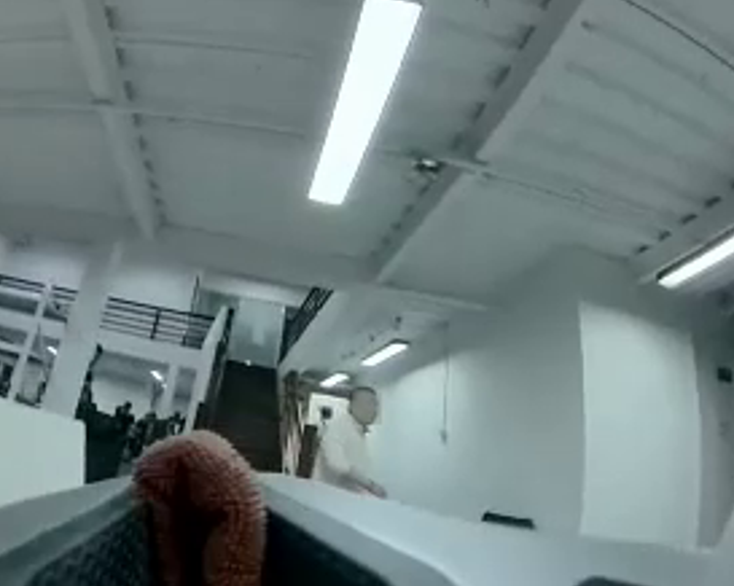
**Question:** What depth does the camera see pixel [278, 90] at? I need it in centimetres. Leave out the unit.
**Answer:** 205.2

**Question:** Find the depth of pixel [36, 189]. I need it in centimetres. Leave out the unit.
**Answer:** 271.3

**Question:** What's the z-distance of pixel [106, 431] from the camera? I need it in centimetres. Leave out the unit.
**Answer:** 204.1

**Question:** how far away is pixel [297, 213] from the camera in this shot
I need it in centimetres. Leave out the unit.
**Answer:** 315.1

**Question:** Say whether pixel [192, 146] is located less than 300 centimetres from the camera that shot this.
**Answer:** yes

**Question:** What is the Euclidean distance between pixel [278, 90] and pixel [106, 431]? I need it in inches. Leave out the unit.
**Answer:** 89.7

